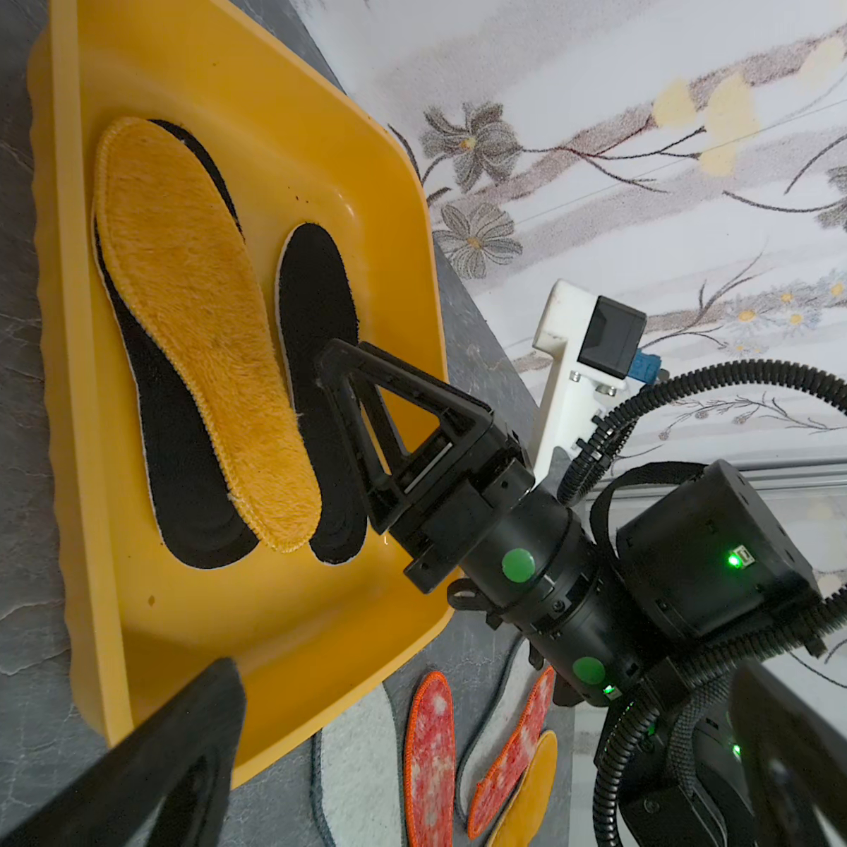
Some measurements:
With respect to the black insole @ (x=317, y=313), the fingertips show up on the right side of the frame.
The vertical direction in the picture that takes the black insole @ (x=317, y=313) to the shallow orange-yellow plastic storage box @ (x=317, y=627) is down.
Sideways direction for the shallow orange-yellow plastic storage box @ (x=317, y=627) to reach alignment with the gripper, in image terms: right.
